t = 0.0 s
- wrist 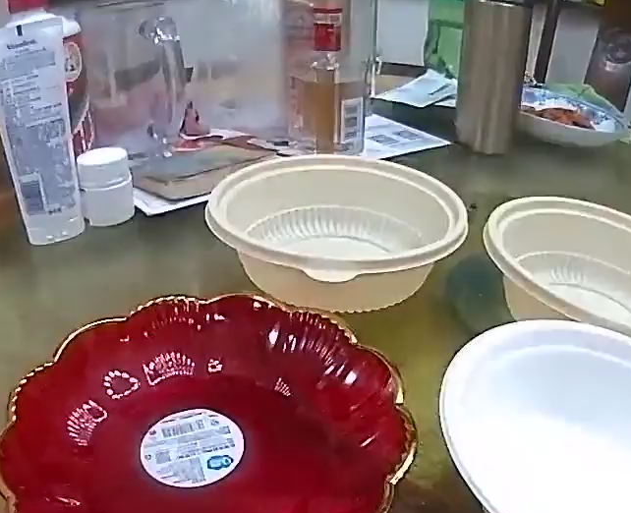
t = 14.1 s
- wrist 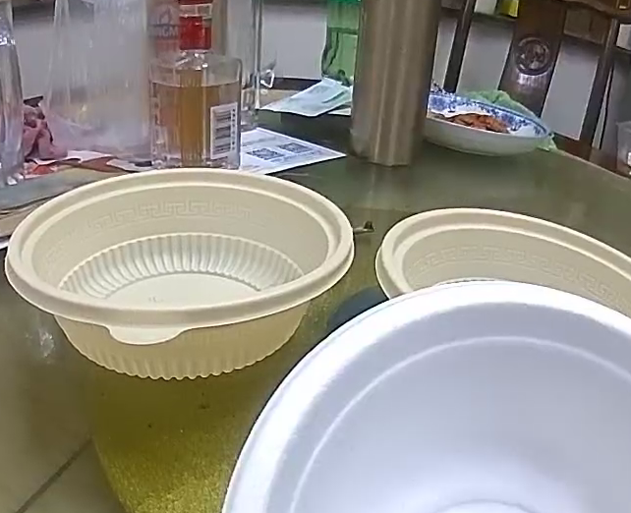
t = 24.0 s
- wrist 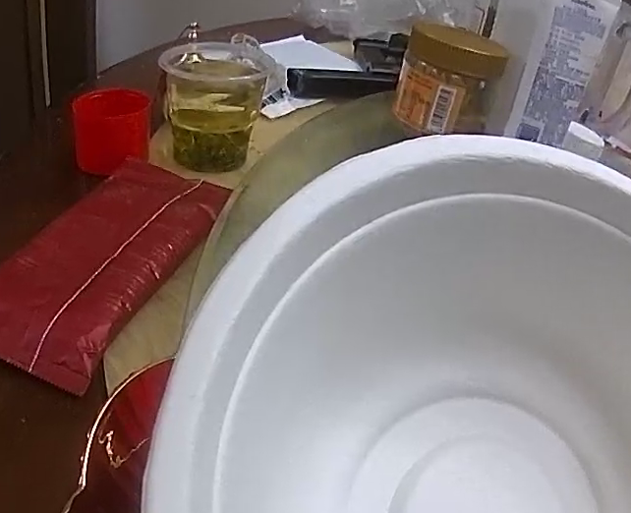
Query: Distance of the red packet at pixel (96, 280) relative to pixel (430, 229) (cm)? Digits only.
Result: 20.0
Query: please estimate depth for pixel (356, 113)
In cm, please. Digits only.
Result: 50.1
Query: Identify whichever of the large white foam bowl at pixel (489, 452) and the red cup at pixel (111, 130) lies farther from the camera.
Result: red cup
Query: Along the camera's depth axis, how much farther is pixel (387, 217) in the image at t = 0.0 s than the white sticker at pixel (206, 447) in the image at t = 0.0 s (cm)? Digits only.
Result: 15.5
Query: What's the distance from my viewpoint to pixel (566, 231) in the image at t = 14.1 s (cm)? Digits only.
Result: 29.0
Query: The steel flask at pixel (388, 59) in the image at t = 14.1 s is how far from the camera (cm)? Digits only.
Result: 48.0
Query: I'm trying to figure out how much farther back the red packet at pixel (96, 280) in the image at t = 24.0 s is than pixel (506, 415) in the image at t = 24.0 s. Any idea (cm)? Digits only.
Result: 13.7
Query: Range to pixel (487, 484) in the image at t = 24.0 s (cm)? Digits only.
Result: 13.2
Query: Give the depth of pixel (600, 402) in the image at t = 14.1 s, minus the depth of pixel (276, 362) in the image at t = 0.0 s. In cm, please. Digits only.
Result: -14.4
